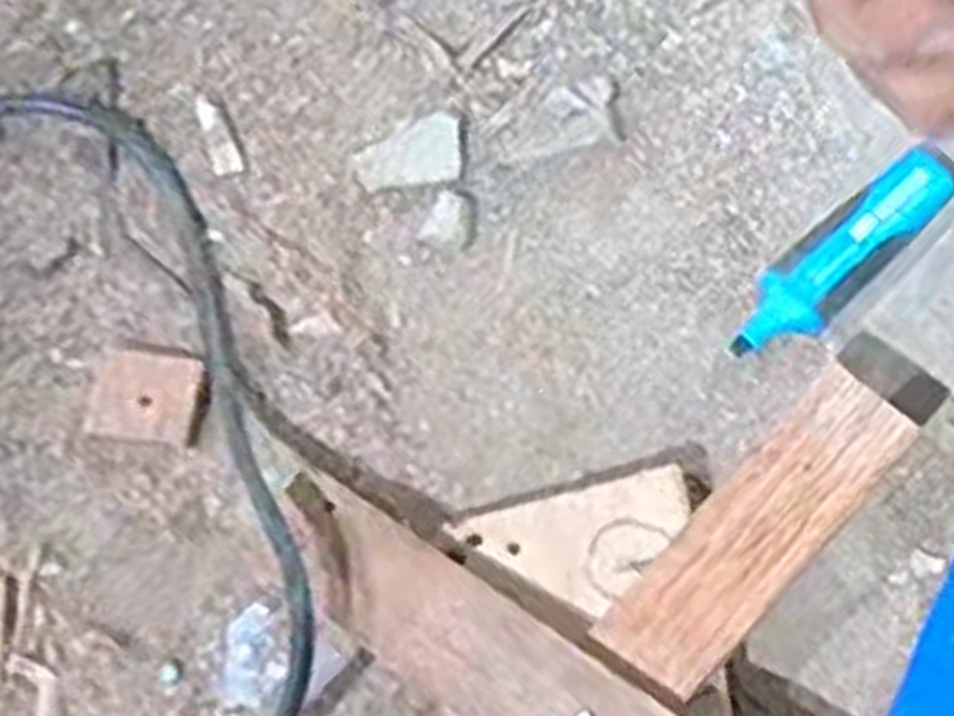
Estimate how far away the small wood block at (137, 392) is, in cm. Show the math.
Opposite edges: (86, 396), (205, 396)
Real size ≈ 4.0 cm
Apparent size = 205 − 86 = 119 px
Focal length ≈ 1410 px
Distance = focal length × real size ÷ apparent size = 1410 × 4.0 ÷ 119 = 47.4 cm
